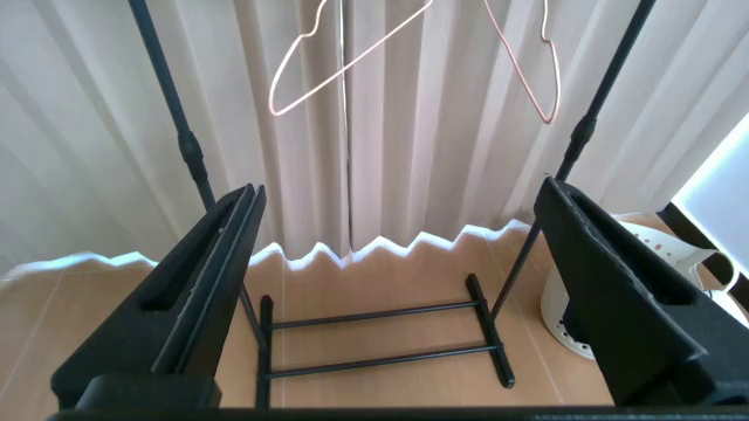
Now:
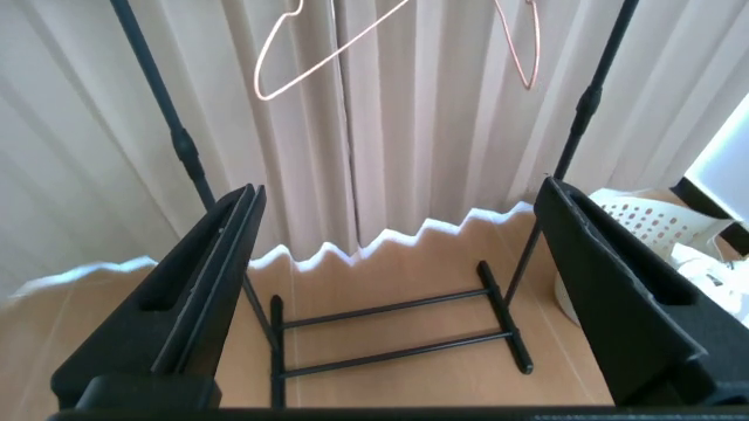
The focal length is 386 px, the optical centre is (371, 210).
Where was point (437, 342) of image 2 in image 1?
[422, 351]
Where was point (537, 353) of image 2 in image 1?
[519, 368]
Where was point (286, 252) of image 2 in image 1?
[279, 250]
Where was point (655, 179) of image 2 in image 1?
[643, 204]
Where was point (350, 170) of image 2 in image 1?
[348, 177]
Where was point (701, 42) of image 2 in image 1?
[694, 77]
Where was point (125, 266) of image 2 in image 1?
[118, 259]
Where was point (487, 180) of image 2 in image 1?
[481, 195]
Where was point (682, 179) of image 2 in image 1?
[669, 204]
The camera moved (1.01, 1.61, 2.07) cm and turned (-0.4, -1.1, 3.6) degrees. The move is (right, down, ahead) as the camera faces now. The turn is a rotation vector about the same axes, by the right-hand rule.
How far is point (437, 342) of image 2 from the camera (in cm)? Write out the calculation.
Same point in image 1: (422, 351)
Lens distortion: small
With the camera's turn undone = (422, 351) rotated by (0.4, 1.1, -3.6) degrees = (438, 345)
Shift in y = 345 − 342 = 3 px, too small to triangulate
Estimated depth ≈ 125.2 cm
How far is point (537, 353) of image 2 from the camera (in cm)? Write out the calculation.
Same point in image 1: (519, 368)
Lens distortion: small
With the camera's turn undone = (519, 368) rotated by (0.4, 1.1, -3.6) degrees = (537, 356)
Shift in y = 356 − 353 = 3 px, too small to triangulate
Estimated depth ≈ 121.0 cm
